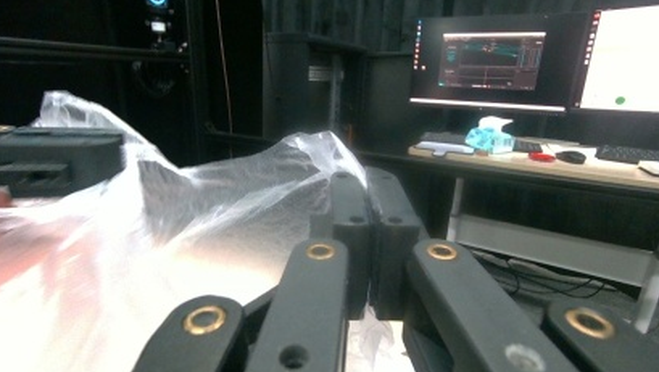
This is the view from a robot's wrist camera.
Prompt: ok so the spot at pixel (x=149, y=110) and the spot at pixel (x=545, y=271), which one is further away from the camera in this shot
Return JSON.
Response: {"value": "spot at pixel (x=545, y=271)"}

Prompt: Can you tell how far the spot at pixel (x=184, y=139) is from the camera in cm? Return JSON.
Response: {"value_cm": 151}

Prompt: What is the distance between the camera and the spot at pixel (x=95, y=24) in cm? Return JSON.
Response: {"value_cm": 123}

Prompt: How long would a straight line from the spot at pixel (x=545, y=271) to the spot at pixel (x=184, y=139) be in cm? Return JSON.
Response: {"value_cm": 175}

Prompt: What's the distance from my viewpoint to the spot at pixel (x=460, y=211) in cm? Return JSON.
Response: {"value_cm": 157}

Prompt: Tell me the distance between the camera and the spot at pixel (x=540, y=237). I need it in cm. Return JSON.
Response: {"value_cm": 145}

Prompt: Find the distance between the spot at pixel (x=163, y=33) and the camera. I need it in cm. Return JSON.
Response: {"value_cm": 133}

